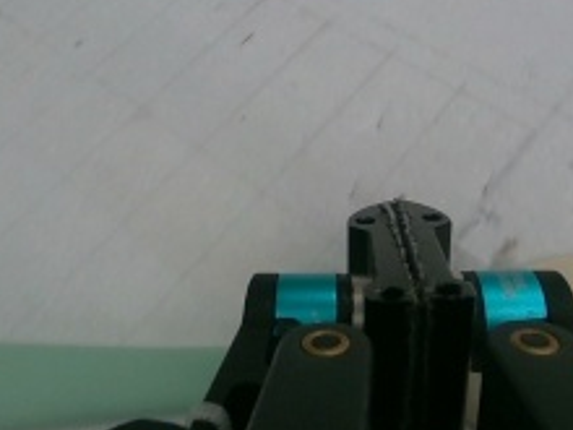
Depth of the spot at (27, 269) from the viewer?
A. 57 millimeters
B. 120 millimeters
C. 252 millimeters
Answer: B
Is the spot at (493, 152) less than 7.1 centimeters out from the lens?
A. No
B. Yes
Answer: A
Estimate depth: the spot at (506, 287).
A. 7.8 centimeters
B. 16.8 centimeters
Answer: A
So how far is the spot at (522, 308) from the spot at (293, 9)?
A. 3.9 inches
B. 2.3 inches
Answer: A
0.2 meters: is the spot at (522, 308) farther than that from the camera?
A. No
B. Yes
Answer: A
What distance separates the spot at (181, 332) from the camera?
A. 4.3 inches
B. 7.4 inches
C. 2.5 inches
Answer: A
